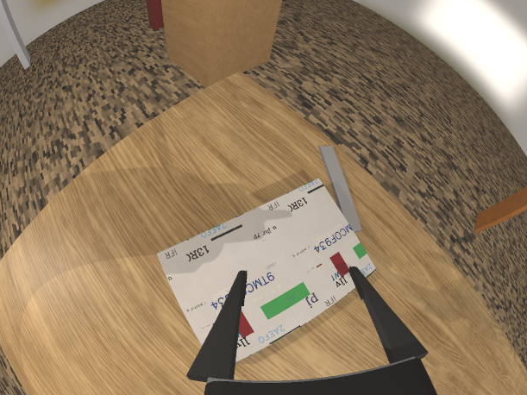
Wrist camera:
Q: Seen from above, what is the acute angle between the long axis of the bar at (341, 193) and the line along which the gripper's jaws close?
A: around 78 deg
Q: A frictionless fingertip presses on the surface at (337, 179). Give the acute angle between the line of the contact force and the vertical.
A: around 1 deg
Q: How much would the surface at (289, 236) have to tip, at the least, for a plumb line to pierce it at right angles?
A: around 0 deg
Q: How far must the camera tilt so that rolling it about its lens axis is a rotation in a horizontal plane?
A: around 24 deg
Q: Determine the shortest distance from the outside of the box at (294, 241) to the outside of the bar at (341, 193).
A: around 0.006 m
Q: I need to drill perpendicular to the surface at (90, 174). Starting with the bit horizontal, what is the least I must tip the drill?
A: around 90 deg
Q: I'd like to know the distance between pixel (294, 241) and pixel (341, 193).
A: around 0.108 m
